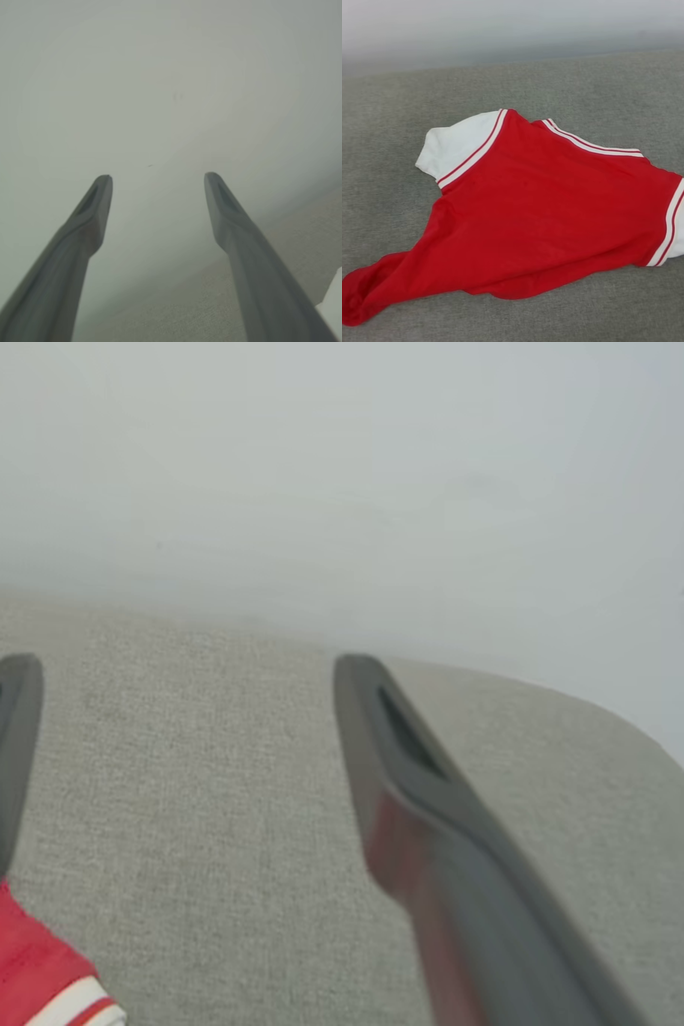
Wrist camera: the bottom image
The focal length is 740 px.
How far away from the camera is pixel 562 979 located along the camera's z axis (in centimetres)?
7.0

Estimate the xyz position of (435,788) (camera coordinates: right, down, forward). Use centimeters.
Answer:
(1.0, 1.2, 8.7)

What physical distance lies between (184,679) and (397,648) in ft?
0.966

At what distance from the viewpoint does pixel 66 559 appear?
1.897ft

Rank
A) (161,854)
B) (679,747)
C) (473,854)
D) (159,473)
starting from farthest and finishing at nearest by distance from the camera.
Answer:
(679,747), (159,473), (161,854), (473,854)

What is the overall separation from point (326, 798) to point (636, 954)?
0.142 m

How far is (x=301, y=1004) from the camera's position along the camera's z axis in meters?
0.272

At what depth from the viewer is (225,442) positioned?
21.10 inches

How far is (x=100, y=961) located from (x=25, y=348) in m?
0.428

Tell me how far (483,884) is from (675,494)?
59.3 centimetres

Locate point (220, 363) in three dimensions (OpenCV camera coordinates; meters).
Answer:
(-0.083, -0.227, 0.502)

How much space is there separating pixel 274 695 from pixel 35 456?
11.42 inches

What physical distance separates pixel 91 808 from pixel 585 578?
1.529ft

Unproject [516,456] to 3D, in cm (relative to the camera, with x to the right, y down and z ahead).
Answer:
(12.5, -16.7, 56.8)

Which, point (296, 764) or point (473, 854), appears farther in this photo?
point (296, 764)

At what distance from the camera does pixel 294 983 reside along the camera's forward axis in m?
0.276

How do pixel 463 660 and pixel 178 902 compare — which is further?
pixel 463 660

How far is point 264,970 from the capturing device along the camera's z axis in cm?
27.6

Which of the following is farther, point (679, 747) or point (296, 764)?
point (679, 747)

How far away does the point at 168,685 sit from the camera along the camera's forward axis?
0.387 m

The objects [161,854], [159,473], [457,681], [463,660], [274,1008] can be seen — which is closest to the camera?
[274,1008]

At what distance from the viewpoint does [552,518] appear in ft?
1.969

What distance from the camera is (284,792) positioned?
34.8 cm
